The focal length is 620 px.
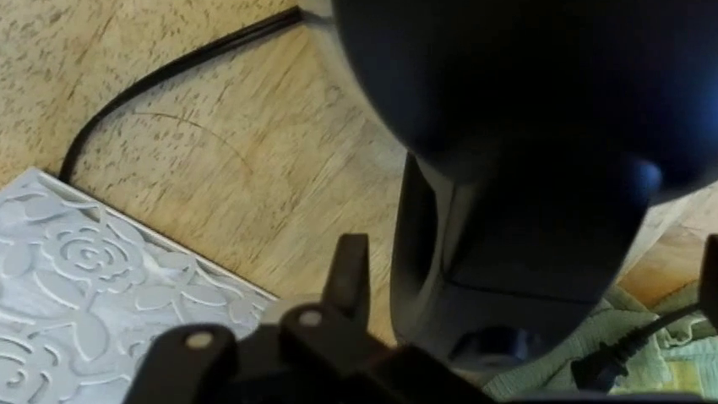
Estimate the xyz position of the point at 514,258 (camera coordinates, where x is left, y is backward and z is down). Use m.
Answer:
(-0.037, -0.145, 0.013)

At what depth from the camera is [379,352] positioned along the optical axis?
101mm

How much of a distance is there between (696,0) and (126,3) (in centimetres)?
27.6

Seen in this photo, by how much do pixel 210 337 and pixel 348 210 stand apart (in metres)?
0.242

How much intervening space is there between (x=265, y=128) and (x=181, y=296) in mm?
95

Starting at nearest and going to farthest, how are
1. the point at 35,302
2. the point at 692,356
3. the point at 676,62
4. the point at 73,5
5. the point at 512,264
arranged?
the point at 676,62, the point at 512,264, the point at 35,302, the point at 73,5, the point at 692,356

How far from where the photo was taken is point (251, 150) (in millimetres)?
340

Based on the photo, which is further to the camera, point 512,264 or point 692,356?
point 692,356

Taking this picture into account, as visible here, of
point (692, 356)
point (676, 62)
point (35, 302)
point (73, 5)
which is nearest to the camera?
point (676, 62)

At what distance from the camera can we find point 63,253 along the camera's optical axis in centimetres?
30.1

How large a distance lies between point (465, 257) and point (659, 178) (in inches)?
1.88

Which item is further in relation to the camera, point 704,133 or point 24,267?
point 24,267

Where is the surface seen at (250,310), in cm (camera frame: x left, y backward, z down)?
(5.8, -34.7, 5.9)

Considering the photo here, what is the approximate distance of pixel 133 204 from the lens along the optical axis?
13.97 inches

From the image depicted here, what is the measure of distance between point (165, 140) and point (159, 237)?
54 millimetres

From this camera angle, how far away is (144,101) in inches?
13.08

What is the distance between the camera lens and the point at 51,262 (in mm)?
293

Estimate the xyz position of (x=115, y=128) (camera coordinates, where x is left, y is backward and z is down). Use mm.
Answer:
(127, -338, -39)

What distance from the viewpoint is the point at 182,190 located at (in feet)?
1.150

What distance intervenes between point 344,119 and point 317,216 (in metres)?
0.059

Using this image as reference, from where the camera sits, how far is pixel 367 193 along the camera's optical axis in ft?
1.142

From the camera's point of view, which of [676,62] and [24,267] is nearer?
[676,62]

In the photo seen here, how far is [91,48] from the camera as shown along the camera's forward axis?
0.323 m
